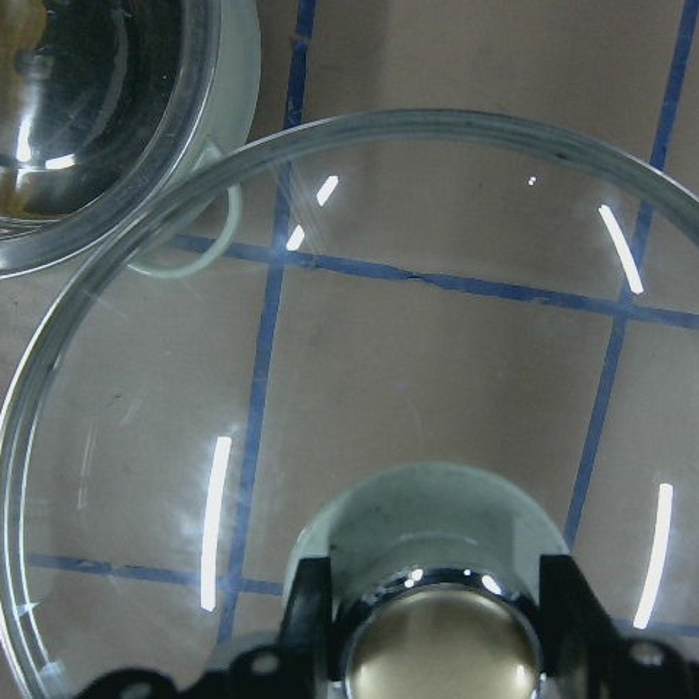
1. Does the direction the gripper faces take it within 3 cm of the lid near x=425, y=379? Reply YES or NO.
YES
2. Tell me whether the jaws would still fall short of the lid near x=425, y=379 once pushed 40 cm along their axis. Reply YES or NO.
NO
